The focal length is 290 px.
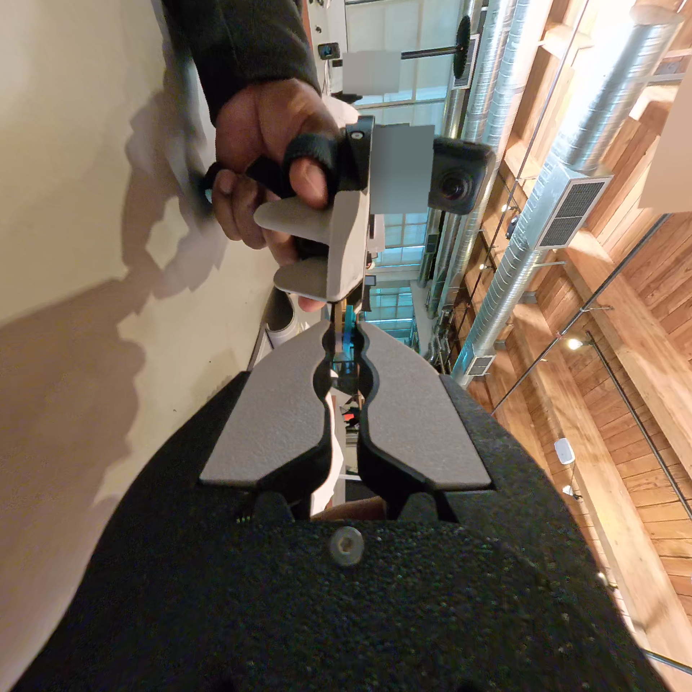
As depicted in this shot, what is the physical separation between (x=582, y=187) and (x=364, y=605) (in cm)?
328.5

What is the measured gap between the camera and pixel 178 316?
17.9 cm

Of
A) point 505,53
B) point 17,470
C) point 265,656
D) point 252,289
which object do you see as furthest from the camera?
point 505,53

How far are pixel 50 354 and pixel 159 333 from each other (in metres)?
0.057

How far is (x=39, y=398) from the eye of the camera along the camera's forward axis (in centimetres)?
10.2

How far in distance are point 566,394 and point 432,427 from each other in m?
4.365

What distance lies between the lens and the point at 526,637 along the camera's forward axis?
0.041m

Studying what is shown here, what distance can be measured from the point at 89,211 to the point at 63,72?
0.171 ft

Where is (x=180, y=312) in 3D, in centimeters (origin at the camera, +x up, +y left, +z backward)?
(2.1, 10.3, -18.2)

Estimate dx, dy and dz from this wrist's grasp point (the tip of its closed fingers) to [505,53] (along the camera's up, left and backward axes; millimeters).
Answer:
(3608, -1979, -3451)

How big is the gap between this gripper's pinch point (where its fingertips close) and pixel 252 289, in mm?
186

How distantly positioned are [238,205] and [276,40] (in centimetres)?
9.8

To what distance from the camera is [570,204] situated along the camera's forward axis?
2.475m

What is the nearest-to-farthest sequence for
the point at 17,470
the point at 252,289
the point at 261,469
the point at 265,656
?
the point at 265,656 < the point at 261,469 < the point at 17,470 < the point at 252,289

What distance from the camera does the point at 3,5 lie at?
97 millimetres

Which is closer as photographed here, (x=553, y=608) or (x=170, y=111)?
(x=553, y=608)

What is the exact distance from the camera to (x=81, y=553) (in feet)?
0.376

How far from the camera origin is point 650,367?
2296mm

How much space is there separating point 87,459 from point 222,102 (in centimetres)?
21.4

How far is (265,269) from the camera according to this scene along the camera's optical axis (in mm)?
335

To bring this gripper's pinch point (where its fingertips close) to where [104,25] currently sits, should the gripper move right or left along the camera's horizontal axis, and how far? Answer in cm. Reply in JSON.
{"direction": "left", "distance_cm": 11.3}

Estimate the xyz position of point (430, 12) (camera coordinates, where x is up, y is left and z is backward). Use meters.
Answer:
(5.553, -1.413, -4.834)

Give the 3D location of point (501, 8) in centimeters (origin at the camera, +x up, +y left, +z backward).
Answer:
(422.1, -194.7, -362.7)

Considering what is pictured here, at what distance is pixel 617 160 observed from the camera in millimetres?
2872

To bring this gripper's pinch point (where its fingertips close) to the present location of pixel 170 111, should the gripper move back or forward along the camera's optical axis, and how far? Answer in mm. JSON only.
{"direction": "forward", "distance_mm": 37}

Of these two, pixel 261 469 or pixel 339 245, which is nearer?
pixel 261 469

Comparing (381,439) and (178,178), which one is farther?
(178,178)
